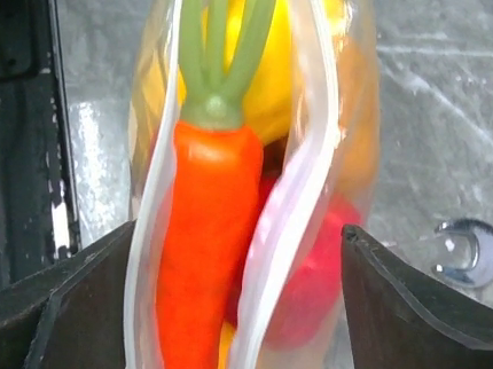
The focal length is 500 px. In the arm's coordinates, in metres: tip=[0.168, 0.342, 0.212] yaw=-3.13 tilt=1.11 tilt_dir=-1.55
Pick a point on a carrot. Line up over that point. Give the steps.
Carrot: pixel (219, 148)
Where the gripper would land: (244, 240)
Gap right in the image ≈ -0.008 m
Gap up in the image ≈ 0.028 m
Image right, in the arm's axes = (cos(yaw), sin(yaw)) = (cos(-3.13), sin(-3.13)) = (-1.000, -0.012)
Image up, in the arm's axes = (-sin(yaw), cos(yaw)) = (0.012, -1.000)
Move = gap right × image right + gap up × image up = -0.008 × (-1.000, -0.012) + 0.028 × (0.012, -1.000) = (0.008, -0.028) m
Goal = tip + move = (0.168, 0.342) + (0.008, -0.028) = (0.176, 0.314) m
Length of the move = √(0.008² + (-0.028)²) = 0.029 m
Lined up before the move (within 0.02 m)? 0.029 ≥ 0.02, so no
